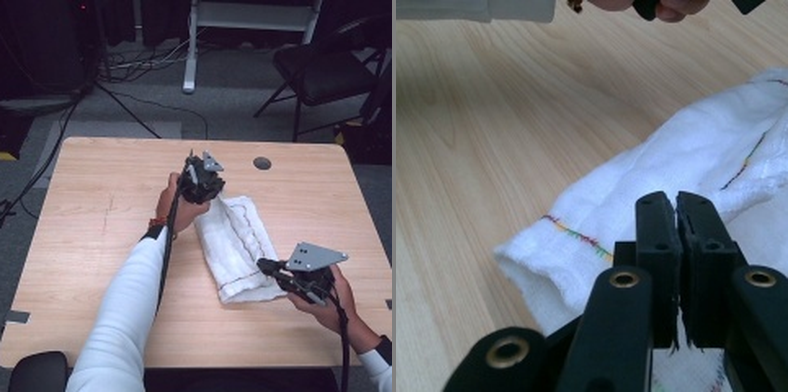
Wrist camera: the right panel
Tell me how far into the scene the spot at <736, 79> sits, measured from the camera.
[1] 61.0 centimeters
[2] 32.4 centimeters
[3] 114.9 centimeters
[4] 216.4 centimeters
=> [2] 32.4 centimeters
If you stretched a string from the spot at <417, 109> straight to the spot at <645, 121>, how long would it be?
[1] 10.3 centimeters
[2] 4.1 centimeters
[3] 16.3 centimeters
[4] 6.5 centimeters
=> [3] 16.3 centimeters
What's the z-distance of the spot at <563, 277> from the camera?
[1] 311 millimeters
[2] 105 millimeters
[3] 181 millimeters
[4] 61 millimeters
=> [3] 181 millimeters
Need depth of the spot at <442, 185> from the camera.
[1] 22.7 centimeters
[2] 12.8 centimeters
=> [1] 22.7 centimeters
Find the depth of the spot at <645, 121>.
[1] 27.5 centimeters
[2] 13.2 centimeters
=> [1] 27.5 centimeters
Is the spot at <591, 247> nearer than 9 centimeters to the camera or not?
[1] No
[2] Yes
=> [1] No
